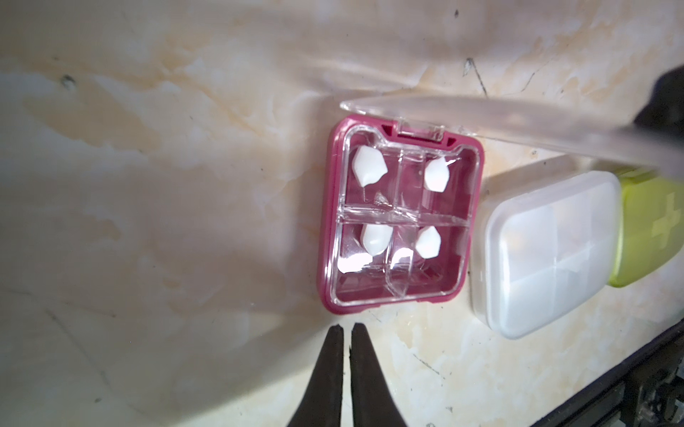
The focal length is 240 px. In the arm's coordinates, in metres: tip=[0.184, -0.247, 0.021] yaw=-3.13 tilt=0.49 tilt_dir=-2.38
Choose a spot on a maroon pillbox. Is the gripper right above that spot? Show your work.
Maroon pillbox: at (398, 221)
Where the gripper would land: (334, 327)
Offset right in the picture ≈ 0.024 m
Offset up in the picture ≈ 0.045 m
Picture right, in the arm's axes = (cos(yaw), sin(yaw)) = (cos(-3.13), sin(-3.13)) = (-1.000, -0.012)
Picture up, in the arm's axes = (-sin(yaw), cos(yaw)) = (0.012, -1.000)
Move = offset right × picture right + offset up × picture up = 0.024 × (-1.000, -0.012) + 0.045 × (0.012, -1.000) = (-0.023, -0.045) m
New position = tip + move = (0.184, -0.247) + (-0.023, -0.045) = (0.161, -0.292) m
Length of the move = √((-0.023)² + (-0.045)²) = 0.051 m
Lined up (within 0.02 m)? 0.051 ≥ 0.02, so no
